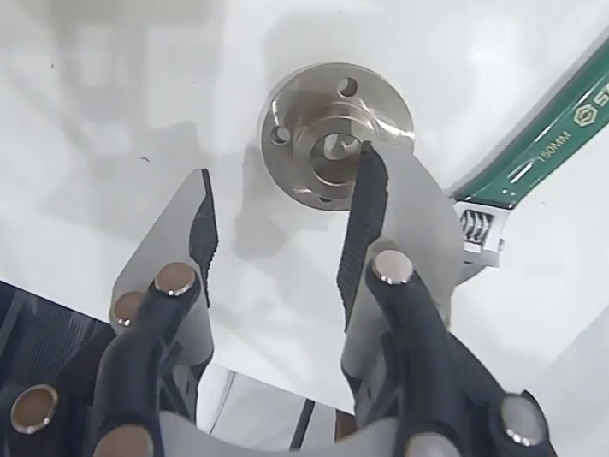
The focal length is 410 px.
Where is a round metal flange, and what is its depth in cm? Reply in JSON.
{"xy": [339, 132], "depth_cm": 14.6}
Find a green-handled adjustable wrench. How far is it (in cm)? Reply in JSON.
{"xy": [604, 101], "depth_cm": 13.1}
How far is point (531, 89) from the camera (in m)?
0.142
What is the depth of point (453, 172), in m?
0.157
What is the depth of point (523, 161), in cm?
14.4
